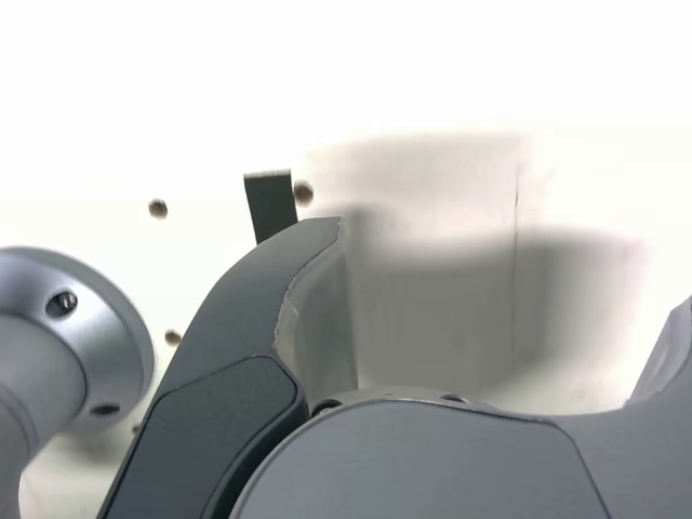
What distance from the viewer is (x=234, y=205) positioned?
0.590ft

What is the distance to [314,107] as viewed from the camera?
0.162 m

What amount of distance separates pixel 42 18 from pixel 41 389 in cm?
14.4

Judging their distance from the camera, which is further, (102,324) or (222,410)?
(102,324)

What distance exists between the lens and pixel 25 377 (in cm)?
16.7

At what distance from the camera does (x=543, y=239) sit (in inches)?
6.98

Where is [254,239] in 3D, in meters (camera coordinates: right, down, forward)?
(-0.039, -0.009, 0.185)

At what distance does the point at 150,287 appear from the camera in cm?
19.8

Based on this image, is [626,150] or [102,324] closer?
[626,150]

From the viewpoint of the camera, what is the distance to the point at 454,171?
0.169 m

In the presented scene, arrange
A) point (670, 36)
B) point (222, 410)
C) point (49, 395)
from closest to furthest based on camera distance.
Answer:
point (222, 410), point (670, 36), point (49, 395)

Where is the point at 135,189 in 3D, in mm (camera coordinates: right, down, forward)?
(-89, -30, 180)

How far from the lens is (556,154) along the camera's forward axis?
16.4cm

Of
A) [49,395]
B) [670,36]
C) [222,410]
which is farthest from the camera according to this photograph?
[49,395]

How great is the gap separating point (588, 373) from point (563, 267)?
60 mm

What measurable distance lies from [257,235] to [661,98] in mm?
164

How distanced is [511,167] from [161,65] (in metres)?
0.141

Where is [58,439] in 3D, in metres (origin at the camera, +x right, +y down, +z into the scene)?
(-0.165, 0.104, 0.243)

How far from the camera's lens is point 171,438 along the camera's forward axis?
0.206ft

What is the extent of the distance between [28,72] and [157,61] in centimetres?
5.3

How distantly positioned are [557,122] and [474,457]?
0.480 feet

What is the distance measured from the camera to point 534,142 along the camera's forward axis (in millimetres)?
162

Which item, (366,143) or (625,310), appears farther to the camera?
(625,310)
